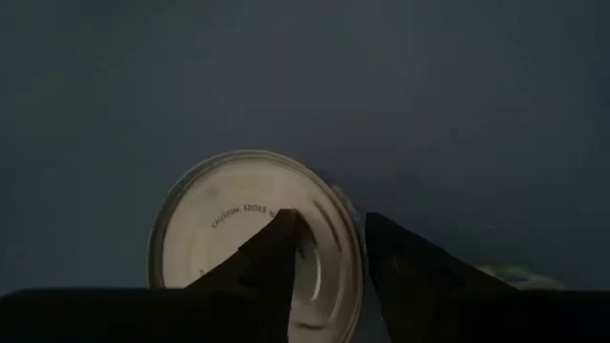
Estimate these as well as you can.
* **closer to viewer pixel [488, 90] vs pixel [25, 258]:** Pixel [488, 90].
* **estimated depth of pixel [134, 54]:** 16.3 centimetres.
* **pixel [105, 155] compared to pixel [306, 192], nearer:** Pixel [306, 192].
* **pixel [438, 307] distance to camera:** 6.1 centimetres.
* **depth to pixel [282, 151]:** 13.6 centimetres.
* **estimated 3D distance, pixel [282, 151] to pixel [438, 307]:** 9.1 centimetres.
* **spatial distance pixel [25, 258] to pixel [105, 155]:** 8.2 centimetres.
